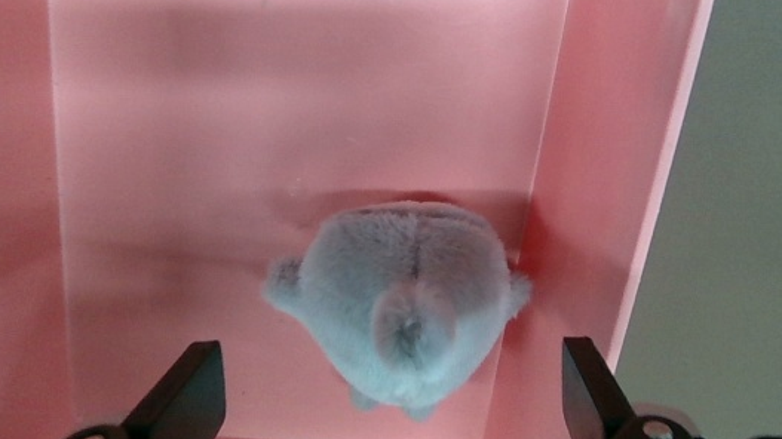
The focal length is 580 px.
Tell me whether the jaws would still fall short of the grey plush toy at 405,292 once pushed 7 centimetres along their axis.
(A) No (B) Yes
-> (A) No
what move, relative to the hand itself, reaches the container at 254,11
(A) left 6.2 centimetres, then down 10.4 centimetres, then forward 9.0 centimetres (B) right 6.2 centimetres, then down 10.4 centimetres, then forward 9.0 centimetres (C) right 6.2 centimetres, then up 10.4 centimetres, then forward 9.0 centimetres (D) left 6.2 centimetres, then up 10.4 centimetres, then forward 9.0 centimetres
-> (D) left 6.2 centimetres, then up 10.4 centimetres, then forward 9.0 centimetres
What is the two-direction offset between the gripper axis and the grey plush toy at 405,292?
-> right 0.3 centimetres, then up 0.5 centimetres
